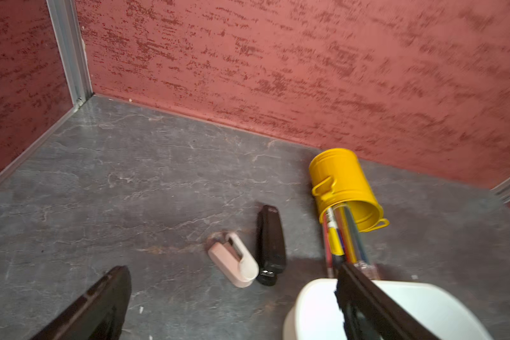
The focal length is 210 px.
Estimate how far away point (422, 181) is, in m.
0.57
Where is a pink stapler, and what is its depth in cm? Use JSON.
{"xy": [231, 256], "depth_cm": 28.5}
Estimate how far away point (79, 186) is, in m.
0.33
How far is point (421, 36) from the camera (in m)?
0.41
